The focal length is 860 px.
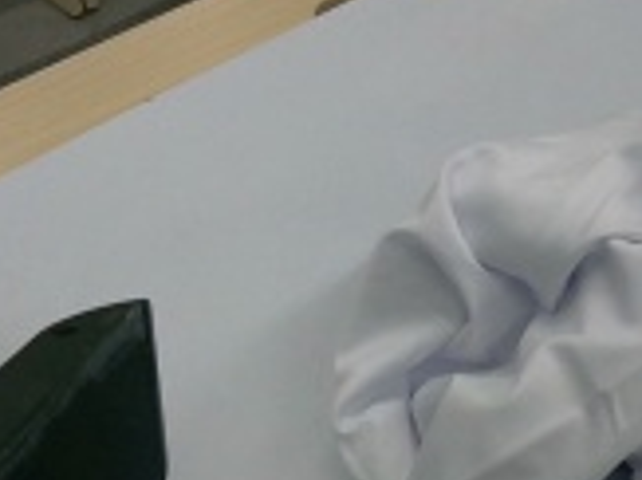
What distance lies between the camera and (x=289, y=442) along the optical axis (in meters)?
0.310

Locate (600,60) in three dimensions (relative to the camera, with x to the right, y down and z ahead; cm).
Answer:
(15.1, -9.6, 45.2)

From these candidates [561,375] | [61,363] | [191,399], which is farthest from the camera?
[191,399]

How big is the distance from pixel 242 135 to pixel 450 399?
244 millimetres

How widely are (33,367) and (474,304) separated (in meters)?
0.177

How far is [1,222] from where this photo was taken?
40.7 centimetres

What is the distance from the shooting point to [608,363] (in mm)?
197

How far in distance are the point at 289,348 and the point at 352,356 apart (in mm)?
73

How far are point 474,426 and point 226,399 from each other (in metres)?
0.137

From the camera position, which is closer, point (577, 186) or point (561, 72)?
point (577, 186)

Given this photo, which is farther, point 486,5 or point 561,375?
point 486,5

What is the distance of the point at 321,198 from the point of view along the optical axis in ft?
1.306

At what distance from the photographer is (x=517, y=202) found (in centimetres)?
23.7

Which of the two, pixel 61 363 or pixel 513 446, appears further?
pixel 513 446

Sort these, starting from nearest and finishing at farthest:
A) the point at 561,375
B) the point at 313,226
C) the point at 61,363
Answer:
the point at 61,363 → the point at 561,375 → the point at 313,226

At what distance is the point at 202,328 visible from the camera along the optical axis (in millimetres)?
351

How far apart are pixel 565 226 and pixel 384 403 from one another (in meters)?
0.081

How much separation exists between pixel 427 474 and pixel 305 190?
20.4cm

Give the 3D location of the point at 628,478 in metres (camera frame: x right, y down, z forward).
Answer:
(0.088, 0.068, 0.233)

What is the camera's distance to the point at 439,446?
0.219 m

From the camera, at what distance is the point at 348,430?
0.262 metres

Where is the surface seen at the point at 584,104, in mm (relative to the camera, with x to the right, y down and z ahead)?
(135, -69, 427)

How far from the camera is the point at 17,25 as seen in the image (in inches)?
72.82
